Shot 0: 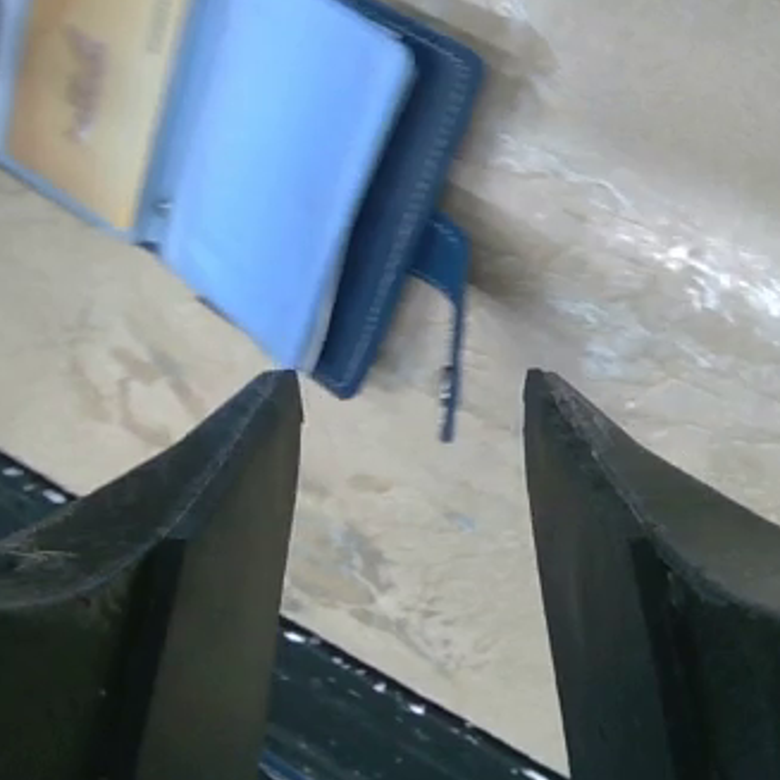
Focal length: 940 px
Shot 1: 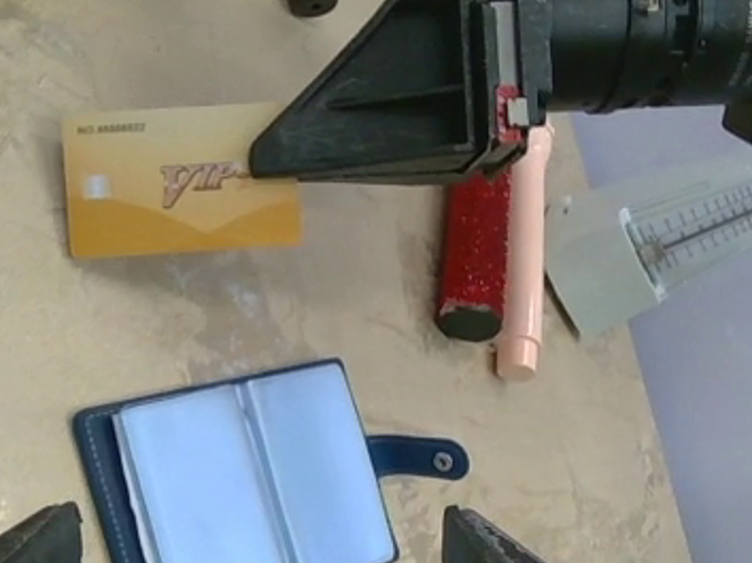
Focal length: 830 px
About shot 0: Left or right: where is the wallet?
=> Left.
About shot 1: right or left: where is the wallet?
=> Left.
